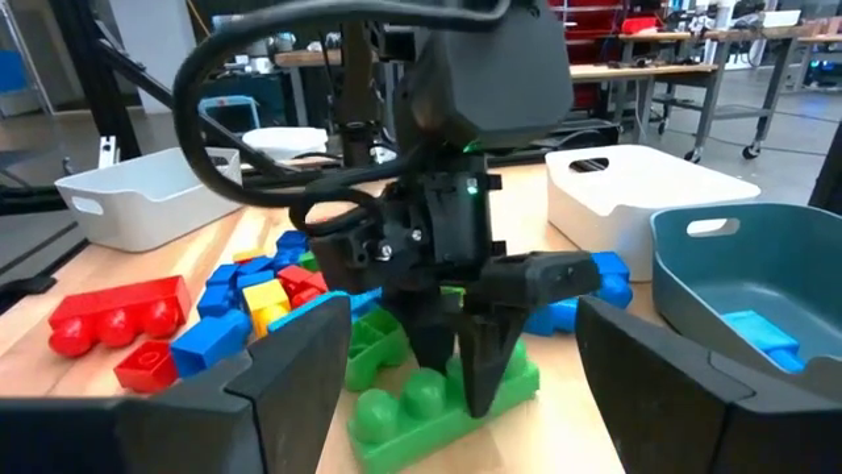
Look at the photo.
Which one, the small red block at (148,374) or the teal plastic bin at (746,256), is closer to the gripper's fingertips? the small red block
The small blue block at (258,263) doesn't move. Which way, right or left, does the teal plastic bin at (746,256) need to travel in the image to reach it? left
To get to the small red block at (148,374), what vertical direction in the photo does the small blue block at (258,263) need to move in? down
